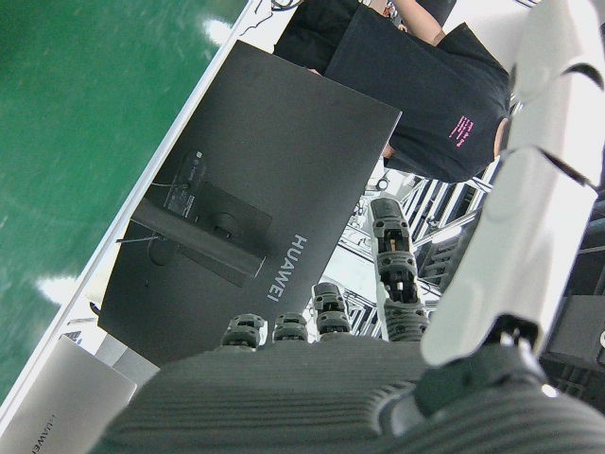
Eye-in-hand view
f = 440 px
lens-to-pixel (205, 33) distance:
26 centimeters
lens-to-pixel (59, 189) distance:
20 centimeters
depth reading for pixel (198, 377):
8 centimeters
